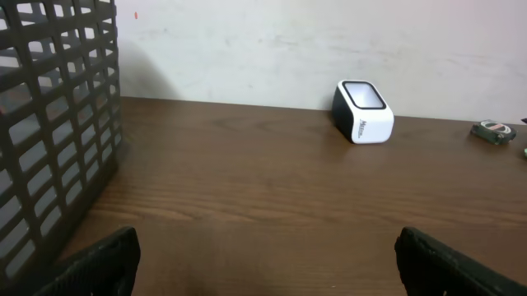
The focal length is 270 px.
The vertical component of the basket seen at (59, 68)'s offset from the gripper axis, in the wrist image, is 35 mm up.
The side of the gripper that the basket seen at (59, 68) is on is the left.
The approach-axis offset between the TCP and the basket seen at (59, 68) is 154 mm.
